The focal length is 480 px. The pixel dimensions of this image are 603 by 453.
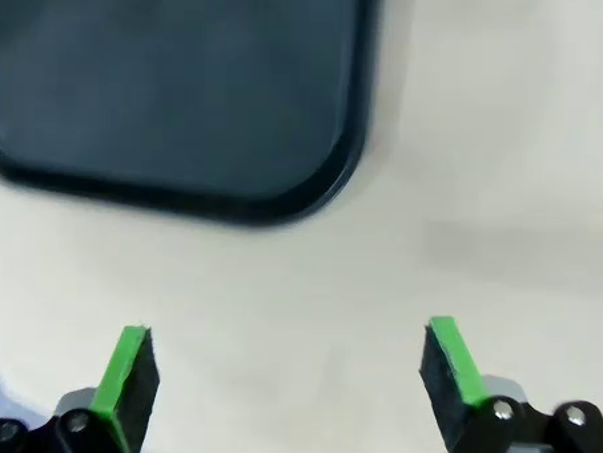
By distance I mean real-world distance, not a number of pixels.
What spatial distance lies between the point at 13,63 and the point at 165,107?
0.116m

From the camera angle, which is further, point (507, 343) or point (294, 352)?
point (294, 352)

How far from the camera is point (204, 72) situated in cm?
22.4

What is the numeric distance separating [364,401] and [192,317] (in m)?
0.116

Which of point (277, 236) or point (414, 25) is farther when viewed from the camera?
point (277, 236)

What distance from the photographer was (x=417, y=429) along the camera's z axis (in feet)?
0.915

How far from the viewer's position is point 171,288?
11.06 inches

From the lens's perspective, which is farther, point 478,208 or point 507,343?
point 507,343

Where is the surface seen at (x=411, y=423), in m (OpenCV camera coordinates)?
(0.069, 0.122, 0.278)

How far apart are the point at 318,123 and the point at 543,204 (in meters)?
0.116

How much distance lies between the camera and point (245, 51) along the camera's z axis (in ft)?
0.708

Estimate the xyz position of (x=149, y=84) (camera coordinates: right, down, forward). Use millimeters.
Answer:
(-79, -73, 233)

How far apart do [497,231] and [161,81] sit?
184mm

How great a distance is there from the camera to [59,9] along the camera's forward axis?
0.230 metres

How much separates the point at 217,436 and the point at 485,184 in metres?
0.248

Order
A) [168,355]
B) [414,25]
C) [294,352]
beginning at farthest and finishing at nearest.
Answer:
1. [168,355]
2. [294,352]
3. [414,25]

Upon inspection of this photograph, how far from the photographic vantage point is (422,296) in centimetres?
24.5

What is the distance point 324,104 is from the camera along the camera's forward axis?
0.217m

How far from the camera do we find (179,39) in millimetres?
221

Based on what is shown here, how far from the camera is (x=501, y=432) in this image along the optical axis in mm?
88

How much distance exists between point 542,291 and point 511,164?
71mm

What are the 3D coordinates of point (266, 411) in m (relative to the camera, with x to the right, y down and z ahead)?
(-0.022, 0.121, 0.300)

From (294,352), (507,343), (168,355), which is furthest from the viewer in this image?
(168,355)
